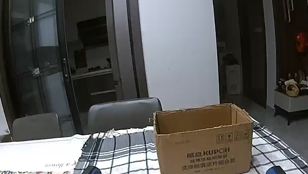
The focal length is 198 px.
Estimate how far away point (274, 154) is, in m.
0.561
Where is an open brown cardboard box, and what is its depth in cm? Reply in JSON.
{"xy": [203, 145], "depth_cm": 44.8}
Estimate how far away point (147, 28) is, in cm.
143.5
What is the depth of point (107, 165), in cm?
59.2
